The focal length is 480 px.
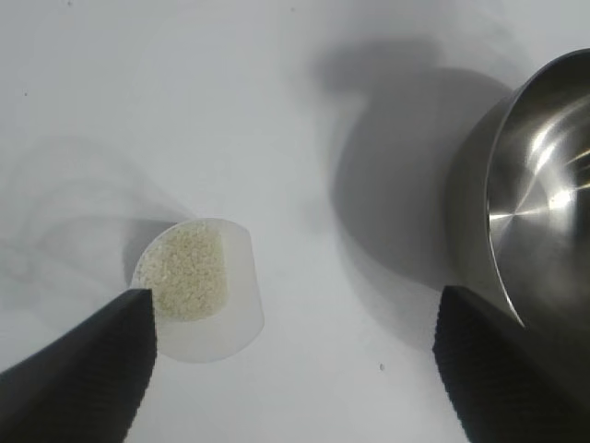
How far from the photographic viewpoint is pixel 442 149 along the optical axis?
0.388 meters

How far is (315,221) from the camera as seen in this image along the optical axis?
346 mm

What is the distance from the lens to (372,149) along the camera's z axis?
364 mm

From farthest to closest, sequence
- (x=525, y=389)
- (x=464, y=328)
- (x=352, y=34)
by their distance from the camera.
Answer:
(x=352, y=34) > (x=464, y=328) > (x=525, y=389)

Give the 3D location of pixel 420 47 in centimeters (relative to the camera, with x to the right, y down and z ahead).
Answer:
(9.7, -13.0, 38.5)

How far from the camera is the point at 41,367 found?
8.3 cm

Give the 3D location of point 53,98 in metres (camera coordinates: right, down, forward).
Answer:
(-0.148, -0.067, 0.288)

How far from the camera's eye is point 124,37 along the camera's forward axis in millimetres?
304

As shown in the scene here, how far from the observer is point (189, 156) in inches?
12.41

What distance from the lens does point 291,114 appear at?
34.2cm

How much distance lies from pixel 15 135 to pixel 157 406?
0.185 meters

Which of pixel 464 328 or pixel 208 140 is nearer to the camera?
pixel 464 328

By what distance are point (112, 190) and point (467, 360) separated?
0.821 feet

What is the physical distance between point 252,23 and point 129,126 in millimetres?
113

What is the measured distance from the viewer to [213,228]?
0.309m

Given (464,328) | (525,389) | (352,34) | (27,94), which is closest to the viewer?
(525,389)

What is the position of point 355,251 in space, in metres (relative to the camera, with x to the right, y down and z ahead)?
(0.041, 0.031, 0.356)

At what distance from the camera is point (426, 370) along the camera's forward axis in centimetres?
37.5

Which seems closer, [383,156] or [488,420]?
[488,420]

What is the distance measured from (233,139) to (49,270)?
0.457 feet

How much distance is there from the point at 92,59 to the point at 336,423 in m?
0.296

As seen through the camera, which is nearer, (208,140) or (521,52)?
(208,140)

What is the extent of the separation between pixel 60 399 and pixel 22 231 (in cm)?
23.6
